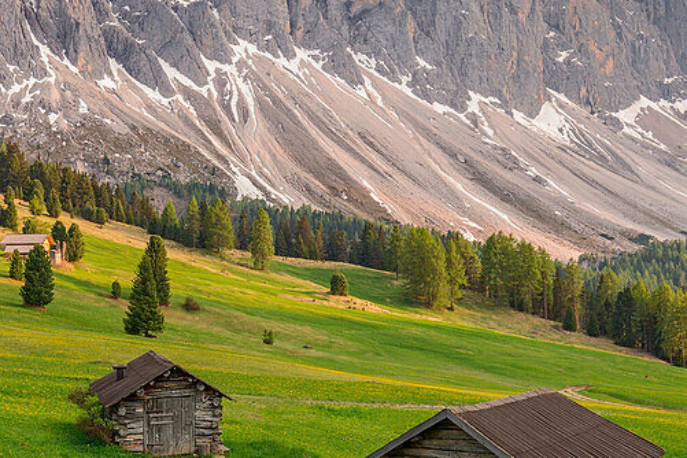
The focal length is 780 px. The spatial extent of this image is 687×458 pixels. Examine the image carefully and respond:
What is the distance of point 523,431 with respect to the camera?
30.1 m

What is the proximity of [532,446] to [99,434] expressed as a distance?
69.6 feet

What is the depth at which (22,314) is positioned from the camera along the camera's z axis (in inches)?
2951

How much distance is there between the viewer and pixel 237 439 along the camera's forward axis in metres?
42.5

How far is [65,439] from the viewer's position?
36.8m

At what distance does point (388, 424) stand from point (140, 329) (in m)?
33.2

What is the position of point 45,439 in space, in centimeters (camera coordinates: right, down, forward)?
(-1386, 978, 3586)

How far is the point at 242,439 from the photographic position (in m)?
42.6

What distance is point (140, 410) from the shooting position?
38.4 m

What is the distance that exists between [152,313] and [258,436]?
112ft

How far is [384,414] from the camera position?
53.9 m

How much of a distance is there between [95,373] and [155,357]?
14.1 metres

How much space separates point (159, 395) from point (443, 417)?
53.1 ft

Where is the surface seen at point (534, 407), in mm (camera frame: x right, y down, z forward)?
(7848, 7432, 33210)

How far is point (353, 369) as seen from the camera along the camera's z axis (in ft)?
263

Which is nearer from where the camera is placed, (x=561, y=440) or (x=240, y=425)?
(x=561, y=440)

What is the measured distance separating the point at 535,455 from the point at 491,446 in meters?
1.93

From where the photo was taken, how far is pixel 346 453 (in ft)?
143

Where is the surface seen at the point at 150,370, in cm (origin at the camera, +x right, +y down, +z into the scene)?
(-979, 715, 3902)
